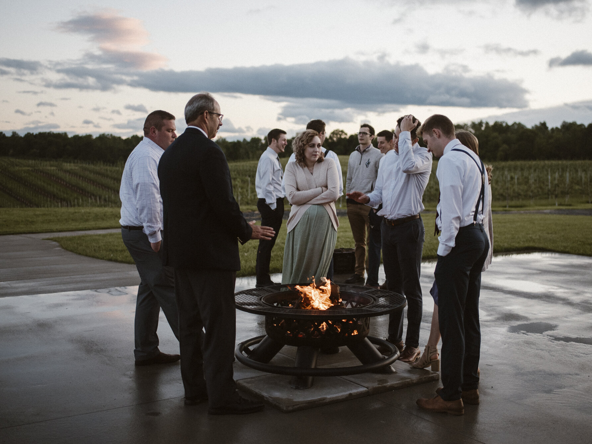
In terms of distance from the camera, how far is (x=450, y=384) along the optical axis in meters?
3.52

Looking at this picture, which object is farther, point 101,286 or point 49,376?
point 101,286

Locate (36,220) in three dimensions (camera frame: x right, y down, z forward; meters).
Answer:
(-10.24, -0.05, 20.89)

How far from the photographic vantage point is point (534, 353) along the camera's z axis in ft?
16.0

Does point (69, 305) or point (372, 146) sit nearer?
point (69, 305)

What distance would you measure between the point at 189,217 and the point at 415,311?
2.37 m

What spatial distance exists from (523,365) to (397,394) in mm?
1396

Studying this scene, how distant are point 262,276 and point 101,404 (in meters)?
4.23

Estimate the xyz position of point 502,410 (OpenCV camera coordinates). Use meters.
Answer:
(1.44, 1.31, 3.60)

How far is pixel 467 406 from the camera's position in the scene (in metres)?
3.70

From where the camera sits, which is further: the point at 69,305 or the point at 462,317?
the point at 69,305

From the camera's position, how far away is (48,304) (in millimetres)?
6946

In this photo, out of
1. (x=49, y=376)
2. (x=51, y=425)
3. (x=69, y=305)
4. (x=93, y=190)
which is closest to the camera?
(x=51, y=425)

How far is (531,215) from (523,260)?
583 inches

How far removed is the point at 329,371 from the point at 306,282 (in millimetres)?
1816

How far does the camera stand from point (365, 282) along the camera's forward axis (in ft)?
26.9

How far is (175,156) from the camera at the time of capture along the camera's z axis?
138 inches

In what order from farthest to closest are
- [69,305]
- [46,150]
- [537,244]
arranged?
[46,150]
[537,244]
[69,305]

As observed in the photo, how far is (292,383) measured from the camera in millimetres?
4002

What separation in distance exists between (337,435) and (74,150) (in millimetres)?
76218

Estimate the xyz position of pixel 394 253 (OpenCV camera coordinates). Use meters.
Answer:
(0.94, 0.30, 4.94)

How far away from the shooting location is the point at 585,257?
1117cm

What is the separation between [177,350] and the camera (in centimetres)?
511
